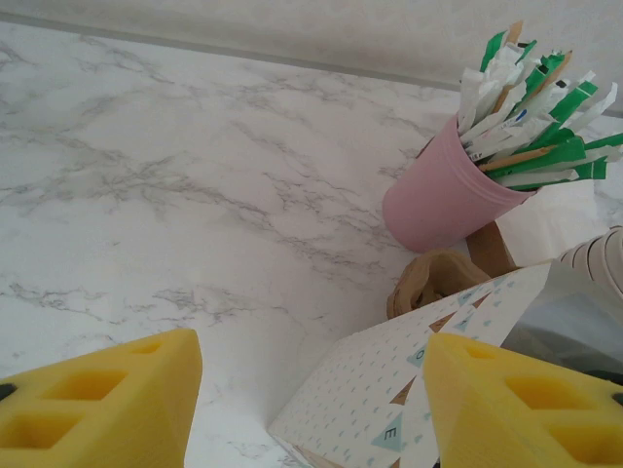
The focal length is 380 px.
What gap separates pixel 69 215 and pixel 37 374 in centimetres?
36.2

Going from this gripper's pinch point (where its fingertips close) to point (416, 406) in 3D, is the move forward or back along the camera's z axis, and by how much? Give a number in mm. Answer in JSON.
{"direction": "forward", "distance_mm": 54}

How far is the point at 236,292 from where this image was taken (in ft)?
1.276

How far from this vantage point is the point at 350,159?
49.9cm

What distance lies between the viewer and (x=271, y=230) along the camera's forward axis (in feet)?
1.403

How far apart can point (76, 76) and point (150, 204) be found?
0.188 meters

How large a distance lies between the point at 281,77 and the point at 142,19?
0.193 meters

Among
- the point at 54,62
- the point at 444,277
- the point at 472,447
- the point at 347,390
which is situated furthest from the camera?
the point at 54,62

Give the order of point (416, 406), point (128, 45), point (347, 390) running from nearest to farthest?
1. point (416, 406)
2. point (347, 390)
3. point (128, 45)

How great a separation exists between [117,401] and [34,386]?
0.017 metres

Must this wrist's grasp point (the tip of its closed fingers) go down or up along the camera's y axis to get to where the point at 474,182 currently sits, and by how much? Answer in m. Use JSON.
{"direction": "up", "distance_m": 0.075}

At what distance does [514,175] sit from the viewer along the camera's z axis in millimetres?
320

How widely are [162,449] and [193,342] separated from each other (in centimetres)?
2.3

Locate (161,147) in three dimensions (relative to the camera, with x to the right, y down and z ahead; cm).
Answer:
(-17.0, -9.8, 43.2)

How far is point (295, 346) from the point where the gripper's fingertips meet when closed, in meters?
0.301

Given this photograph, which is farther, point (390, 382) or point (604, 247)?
point (604, 247)

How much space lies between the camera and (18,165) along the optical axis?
381 millimetres

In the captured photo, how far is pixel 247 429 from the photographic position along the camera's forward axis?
0.342 m

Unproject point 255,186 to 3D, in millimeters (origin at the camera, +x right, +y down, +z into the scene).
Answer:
(-63, -54, 444)

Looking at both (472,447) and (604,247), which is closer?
(472,447)

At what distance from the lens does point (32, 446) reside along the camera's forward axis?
0.198ft

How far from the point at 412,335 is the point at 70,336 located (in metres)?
0.298

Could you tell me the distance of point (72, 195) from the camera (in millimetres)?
384

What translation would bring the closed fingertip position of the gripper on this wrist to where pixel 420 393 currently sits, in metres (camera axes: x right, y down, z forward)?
(0.044, 0.035, 0.058)

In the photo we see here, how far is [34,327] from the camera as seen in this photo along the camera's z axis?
0.329 metres

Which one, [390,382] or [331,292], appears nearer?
[390,382]

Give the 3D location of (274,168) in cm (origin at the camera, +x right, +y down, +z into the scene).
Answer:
(-4.2, -7.9, 46.2)
